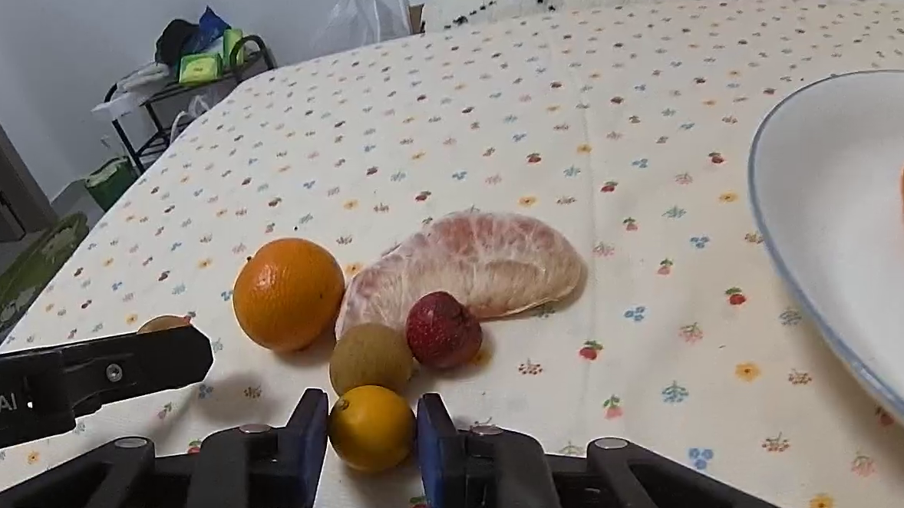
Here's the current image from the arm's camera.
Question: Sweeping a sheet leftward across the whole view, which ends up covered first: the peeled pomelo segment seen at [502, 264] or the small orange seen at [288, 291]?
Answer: the peeled pomelo segment

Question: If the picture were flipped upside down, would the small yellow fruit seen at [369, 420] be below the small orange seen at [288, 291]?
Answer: no

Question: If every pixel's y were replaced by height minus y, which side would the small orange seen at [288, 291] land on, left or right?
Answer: left

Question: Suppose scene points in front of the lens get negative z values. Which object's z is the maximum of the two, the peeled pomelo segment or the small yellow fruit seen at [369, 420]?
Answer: the small yellow fruit

